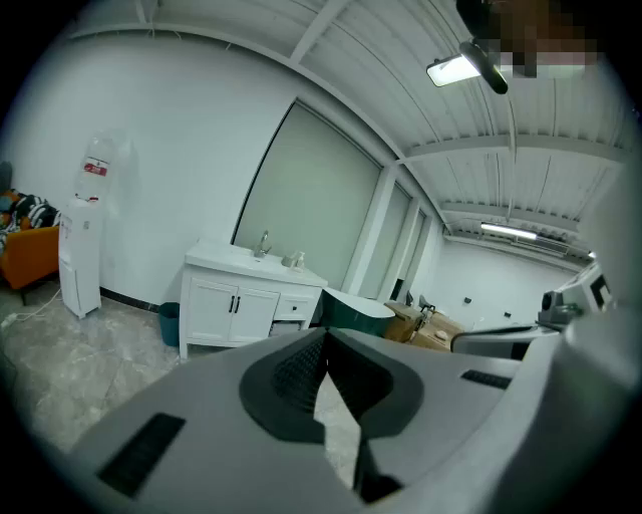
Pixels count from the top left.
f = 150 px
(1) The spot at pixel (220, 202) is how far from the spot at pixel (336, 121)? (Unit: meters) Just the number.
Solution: 1.675
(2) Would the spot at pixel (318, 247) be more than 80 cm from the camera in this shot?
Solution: yep
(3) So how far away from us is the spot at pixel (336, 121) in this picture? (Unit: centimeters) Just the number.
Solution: 155.5
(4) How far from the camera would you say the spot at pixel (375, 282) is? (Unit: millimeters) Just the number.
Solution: 2661
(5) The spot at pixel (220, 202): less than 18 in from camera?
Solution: nope
